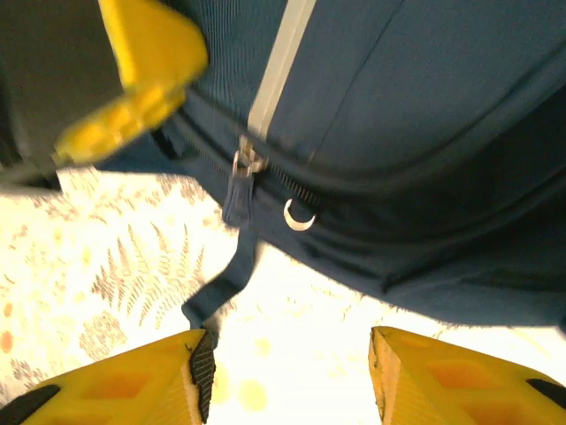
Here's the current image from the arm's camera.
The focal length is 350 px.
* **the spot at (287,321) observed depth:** 9.7 inches
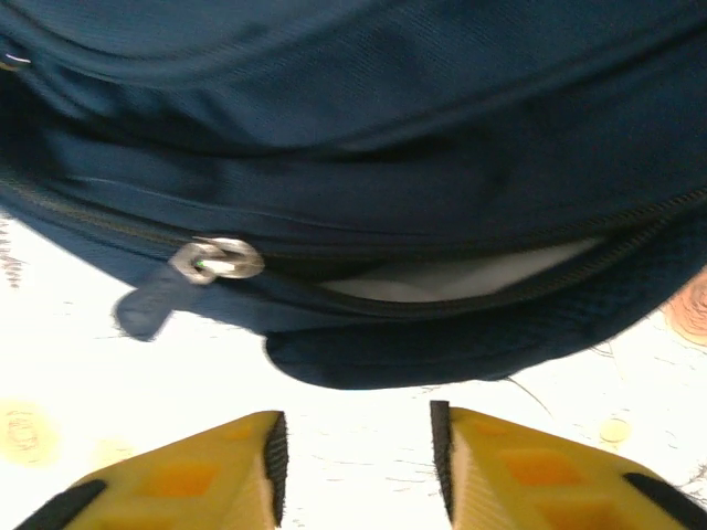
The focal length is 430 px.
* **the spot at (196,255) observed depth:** 3.5 inches
